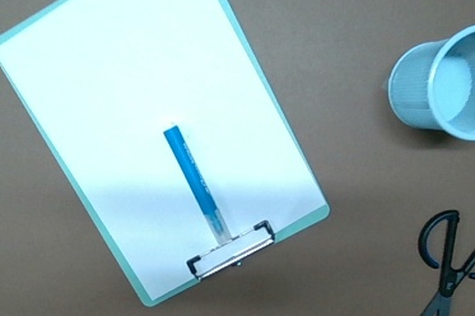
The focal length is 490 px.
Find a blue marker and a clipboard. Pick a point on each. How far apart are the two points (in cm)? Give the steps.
Blue marker: at (175, 140), depth ≈ 48.1 cm
Clipboard: at (144, 52), depth ≈ 47.3 cm
Difference in the image plane ≈ 8.8 cm
Depth difference = 48.1 − 47.3 = 0.8 cm
Distance = √(difference in the image plane² + depth difference²) = √(8.8² + 0.8²) = 8.8 cm
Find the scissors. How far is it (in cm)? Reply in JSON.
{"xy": [438, 307], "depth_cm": 52.9}
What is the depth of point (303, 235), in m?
0.515
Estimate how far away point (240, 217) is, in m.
0.509
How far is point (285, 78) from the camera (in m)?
0.479
